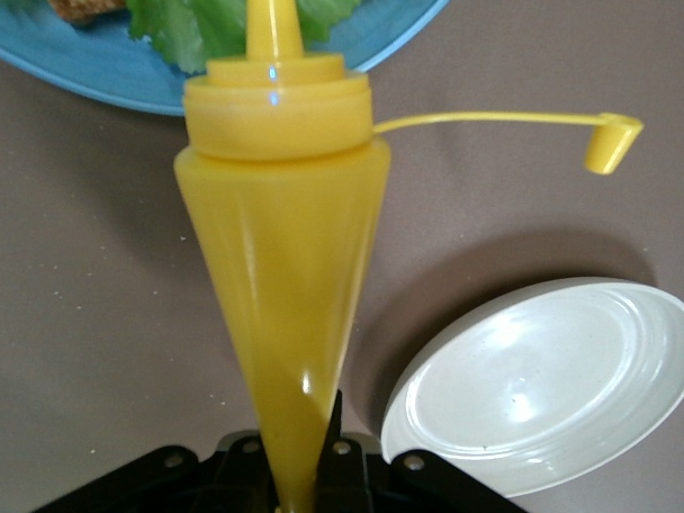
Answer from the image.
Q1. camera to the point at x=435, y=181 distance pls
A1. roughly 20.0 cm

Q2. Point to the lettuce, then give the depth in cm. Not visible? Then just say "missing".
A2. x=200, y=19, 11.8 cm

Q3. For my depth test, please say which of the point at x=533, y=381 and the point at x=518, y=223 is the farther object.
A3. the point at x=533, y=381

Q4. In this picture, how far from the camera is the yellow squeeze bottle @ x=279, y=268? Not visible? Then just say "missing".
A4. roughly 10.1 cm

